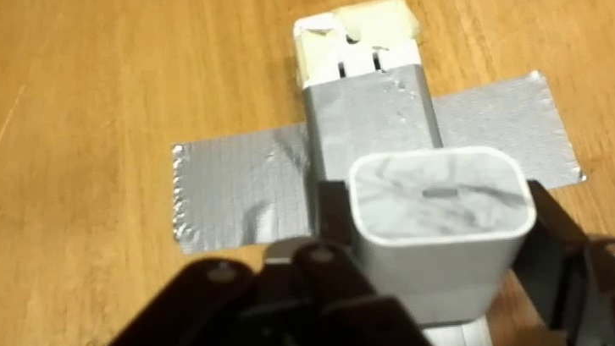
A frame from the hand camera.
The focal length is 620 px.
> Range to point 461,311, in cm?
roughly 16.5 cm
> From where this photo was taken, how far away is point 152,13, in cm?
roughly 30.5 cm
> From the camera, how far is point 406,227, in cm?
roughly 14.4 cm
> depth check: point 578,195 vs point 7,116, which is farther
point 7,116
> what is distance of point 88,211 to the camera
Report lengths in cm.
roughly 26.6 cm
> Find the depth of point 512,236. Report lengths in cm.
roughly 14.1 cm
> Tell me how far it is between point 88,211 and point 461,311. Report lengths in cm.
roughly 16.9 cm
